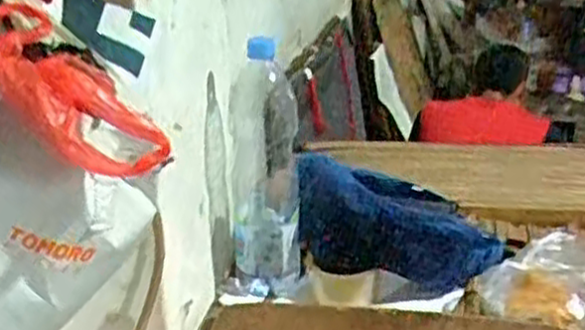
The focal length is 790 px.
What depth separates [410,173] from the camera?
1453 millimetres

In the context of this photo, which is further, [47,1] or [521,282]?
[521,282]

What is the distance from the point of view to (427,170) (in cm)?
140.8

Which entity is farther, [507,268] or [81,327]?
[507,268]

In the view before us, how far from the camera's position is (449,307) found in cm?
103.1

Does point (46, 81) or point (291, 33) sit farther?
point (291, 33)

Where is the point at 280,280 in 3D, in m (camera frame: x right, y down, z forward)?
(-0.016, 0.153, 1.049)

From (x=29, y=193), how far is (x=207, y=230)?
582 mm

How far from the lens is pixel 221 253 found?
1.066m

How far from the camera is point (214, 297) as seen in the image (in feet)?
3.410

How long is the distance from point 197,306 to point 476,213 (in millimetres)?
491

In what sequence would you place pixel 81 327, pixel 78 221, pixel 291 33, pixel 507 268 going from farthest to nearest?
pixel 291 33
pixel 507 268
pixel 81 327
pixel 78 221

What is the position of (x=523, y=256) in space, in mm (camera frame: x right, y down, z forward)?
(299, 119, 1021)

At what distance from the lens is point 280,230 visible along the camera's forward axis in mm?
1032

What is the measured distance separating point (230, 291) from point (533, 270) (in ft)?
1.292

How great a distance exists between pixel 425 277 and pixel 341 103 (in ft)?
6.220

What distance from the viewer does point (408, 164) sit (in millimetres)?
1452

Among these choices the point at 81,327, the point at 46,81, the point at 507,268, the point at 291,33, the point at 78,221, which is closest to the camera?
the point at 46,81

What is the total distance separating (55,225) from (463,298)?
27.27 inches

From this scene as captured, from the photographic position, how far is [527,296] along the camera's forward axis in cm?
101.6

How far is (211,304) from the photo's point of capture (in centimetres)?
102.3

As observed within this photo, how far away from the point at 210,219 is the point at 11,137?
61.0cm

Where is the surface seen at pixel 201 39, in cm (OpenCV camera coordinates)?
(-11.1, -15.3, 96.8)
